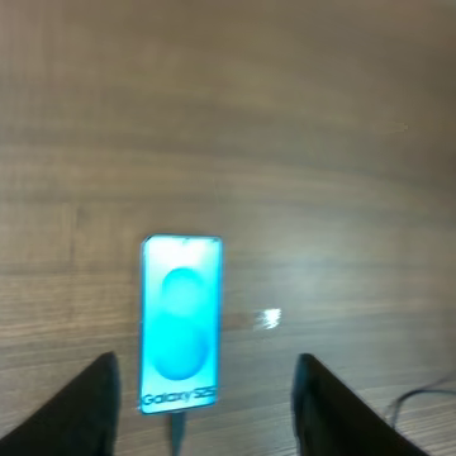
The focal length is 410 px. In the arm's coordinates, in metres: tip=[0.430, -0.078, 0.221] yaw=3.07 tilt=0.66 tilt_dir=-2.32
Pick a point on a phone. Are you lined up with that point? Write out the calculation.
Phone: pixel (183, 259)
Spot straight below the gripper: (73, 283)
Offset right in the picture ≈ 0.087 m
Offset up in the picture ≈ 0.018 m
Picture right, in the arm's axes = (cos(yaw), sin(yaw)) = (cos(3.07), sin(3.07)) = (-0.997, 0.072)
Picture up, in the arm's axes = (-sin(yaw), cos(yaw)) = (-0.072, -0.997)
Move = offset right * picture right + offset up * picture up = 0.087 * (-0.997, 0.072) + 0.018 * (-0.072, -0.997) = (-0.088, -0.012) m
New position = tip + move = (0.430, -0.078) + (-0.088, -0.012) = (0.342, -0.090) m
Distance to move = sqrt((-0.088)^2 + (-0.012)^2) = 0.089 m
Lined up (within 0.02 m)? 0.089 >= 0.02, so no
